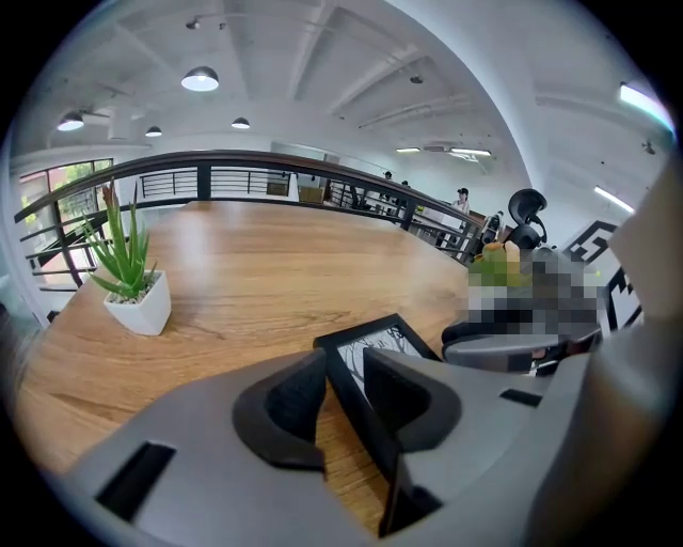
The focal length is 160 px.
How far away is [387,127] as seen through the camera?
13.146ft

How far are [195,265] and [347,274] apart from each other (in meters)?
0.248

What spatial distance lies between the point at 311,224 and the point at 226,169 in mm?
5857

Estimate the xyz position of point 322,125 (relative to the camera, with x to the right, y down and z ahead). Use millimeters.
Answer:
(-590, -4608, 4047)

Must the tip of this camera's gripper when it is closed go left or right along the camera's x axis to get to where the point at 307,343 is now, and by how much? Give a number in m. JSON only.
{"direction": "left", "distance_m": 0.041}

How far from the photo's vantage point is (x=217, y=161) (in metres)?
0.527

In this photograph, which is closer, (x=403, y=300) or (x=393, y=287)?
(x=403, y=300)

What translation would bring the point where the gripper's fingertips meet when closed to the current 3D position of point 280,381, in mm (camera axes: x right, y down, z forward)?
(-34, -6, -52)

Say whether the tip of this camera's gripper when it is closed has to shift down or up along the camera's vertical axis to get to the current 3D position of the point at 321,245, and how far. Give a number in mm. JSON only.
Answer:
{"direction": "up", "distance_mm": 112}

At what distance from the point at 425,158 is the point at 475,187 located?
200.6 centimetres

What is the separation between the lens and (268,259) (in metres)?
0.260

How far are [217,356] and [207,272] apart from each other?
13.7cm

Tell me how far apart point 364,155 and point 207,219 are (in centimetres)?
615.4

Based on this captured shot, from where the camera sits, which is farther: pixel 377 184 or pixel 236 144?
pixel 236 144

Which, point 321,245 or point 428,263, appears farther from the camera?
point 428,263

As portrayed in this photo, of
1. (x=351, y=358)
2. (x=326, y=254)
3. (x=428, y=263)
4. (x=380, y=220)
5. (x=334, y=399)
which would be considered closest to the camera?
(x=334, y=399)

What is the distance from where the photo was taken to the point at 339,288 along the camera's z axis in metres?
0.236

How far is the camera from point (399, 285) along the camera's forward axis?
28.6cm

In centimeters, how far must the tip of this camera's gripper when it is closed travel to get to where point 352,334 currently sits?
4.6

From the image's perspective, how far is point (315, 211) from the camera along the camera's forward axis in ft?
2.248

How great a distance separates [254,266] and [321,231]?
25.7cm

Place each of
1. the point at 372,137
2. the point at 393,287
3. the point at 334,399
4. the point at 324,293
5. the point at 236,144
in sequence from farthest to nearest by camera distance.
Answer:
the point at 372,137
the point at 236,144
the point at 393,287
the point at 324,293
the point at 334,399

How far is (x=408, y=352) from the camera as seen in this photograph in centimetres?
15.2

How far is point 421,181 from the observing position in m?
4.933

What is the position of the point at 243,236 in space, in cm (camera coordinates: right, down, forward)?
(-21.2, -7.4, 31.4)

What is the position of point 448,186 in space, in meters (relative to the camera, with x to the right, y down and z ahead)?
(3.487, -2.744, 4.301)

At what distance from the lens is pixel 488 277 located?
0.692ft
